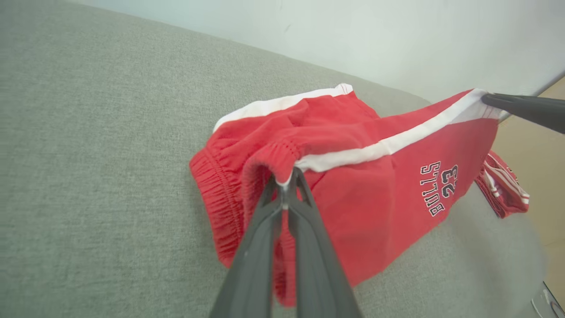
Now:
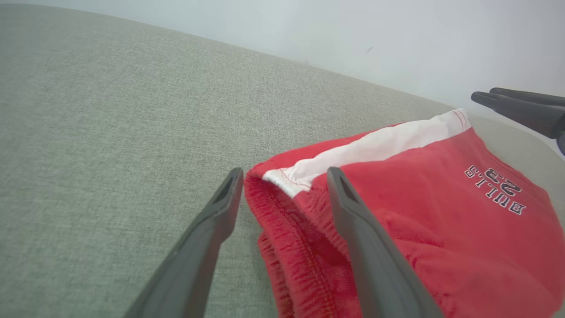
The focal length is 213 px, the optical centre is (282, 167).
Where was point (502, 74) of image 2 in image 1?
[400, 50]
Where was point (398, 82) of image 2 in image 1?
[317, 59]
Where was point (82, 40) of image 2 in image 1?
out of view
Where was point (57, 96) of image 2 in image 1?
out of view
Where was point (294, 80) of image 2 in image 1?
[207, 49]
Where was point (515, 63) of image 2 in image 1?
[409, 40]
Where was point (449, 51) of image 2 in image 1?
[354, 30]
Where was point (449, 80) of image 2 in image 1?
[358, 56]
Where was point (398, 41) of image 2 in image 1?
[311, 20]
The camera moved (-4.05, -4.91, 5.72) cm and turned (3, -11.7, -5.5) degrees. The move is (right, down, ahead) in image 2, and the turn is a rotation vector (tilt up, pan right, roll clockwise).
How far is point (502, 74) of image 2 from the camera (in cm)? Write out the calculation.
Same point in image 1: (400, 50)
Lens distortion: too large to triangulate
Depth ≈ 49.3 cm
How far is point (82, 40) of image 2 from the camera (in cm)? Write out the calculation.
Same point in image 1: out of view, so can't triangulate
Depth ≈ 19.4 cm
